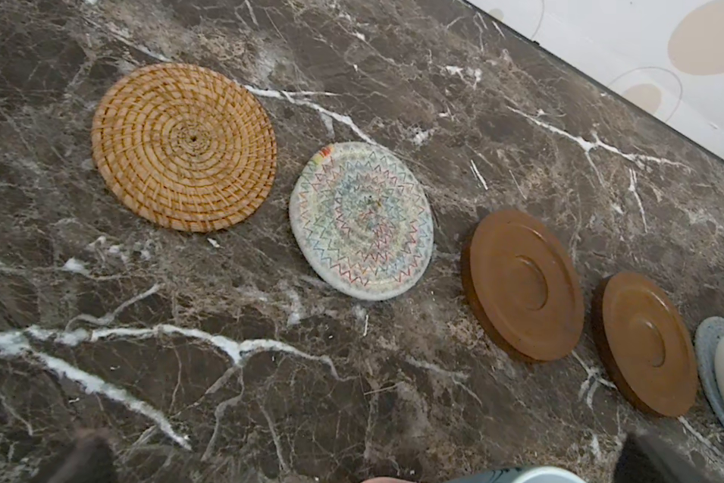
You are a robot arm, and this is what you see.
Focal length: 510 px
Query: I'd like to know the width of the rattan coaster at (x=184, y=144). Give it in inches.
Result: 4 inches
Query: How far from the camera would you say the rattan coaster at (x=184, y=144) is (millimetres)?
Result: 303 millimetres
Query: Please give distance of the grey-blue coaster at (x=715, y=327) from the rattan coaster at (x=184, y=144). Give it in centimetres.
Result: 50 centimetres
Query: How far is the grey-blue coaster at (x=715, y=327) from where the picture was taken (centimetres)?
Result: 48 centimetres
